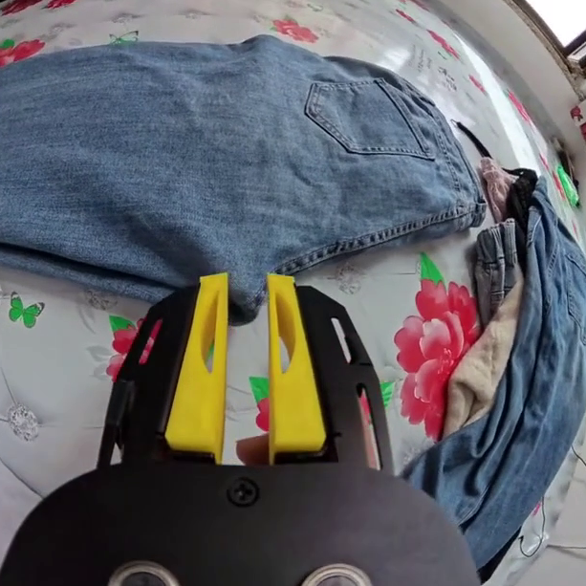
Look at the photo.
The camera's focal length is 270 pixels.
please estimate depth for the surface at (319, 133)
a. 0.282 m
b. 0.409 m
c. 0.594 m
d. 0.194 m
a
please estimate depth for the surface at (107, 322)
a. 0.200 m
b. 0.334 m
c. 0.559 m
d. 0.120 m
a
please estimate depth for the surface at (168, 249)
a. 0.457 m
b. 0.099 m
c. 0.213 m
c
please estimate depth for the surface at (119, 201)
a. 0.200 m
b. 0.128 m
a
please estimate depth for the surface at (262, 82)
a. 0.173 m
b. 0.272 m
b
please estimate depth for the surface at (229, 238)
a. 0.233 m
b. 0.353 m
a
